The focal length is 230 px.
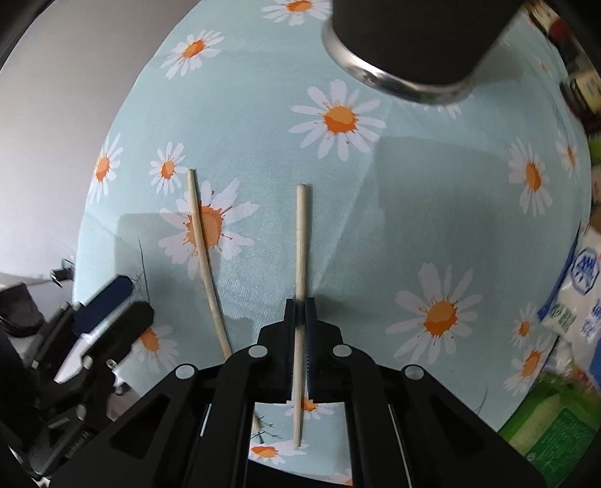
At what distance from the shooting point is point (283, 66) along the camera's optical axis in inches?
4.47

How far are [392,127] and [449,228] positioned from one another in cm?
6.3

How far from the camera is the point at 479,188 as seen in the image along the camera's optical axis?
0.104 m

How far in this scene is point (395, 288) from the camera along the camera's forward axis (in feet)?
0.369

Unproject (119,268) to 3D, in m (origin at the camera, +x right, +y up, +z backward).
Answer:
(-0.131, -0.017, -0.131)

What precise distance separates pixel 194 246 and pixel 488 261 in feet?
0.568

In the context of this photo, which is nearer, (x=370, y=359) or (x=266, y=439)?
(x=370, y=359)

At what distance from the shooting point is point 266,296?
11.9 centimetres

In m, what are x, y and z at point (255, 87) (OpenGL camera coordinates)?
(-0.026, 0.094, -0.116)

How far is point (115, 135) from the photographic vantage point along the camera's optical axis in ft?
0.423

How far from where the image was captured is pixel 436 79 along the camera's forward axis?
0.091 meters

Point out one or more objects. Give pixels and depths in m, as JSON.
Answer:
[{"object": "table", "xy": [433, 225], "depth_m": 0.109}]

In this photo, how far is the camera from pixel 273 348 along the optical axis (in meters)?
0.082

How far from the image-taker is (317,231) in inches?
4.55

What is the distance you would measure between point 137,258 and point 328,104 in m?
0.152

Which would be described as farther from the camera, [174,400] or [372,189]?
[372,189]

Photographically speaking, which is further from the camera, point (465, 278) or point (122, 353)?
point (465, 278)

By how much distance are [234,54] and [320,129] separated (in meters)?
0.090
